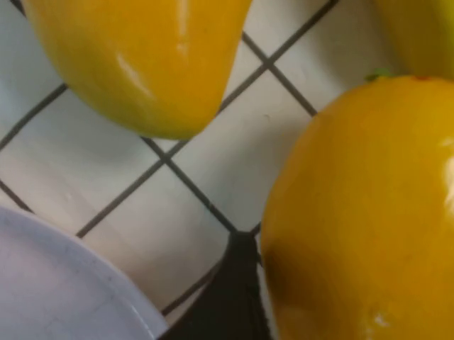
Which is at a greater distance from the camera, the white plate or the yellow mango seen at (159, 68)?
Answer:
the white plate
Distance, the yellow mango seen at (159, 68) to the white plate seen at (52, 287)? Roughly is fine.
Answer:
0.09 m
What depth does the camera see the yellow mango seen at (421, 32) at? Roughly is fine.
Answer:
0.12 m
